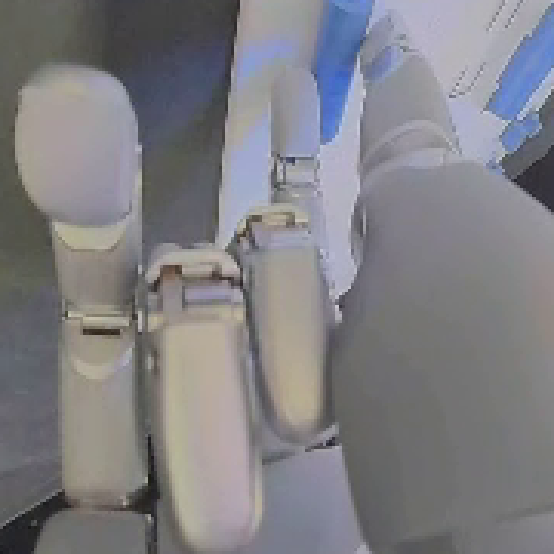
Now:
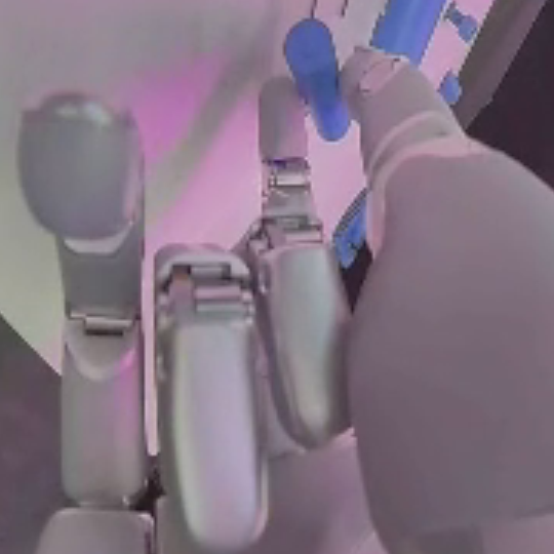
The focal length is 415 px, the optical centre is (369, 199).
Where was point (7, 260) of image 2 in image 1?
[265, 109]
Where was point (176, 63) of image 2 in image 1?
[415, 17]
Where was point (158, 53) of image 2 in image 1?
[412, 5]
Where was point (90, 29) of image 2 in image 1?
out of view
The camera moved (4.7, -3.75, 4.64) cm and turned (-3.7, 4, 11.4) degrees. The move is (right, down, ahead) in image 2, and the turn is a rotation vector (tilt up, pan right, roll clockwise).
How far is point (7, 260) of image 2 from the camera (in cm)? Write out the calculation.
Same point in image 1: (265, 109)
Lens distortion: too large to triangulate
Estimated depth ~ 8.5 cm
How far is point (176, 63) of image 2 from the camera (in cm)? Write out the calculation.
Same point in image 1: (415, 17)
Lens distortion: too large to triangulate
Estimated depth ~ 10.3 cm
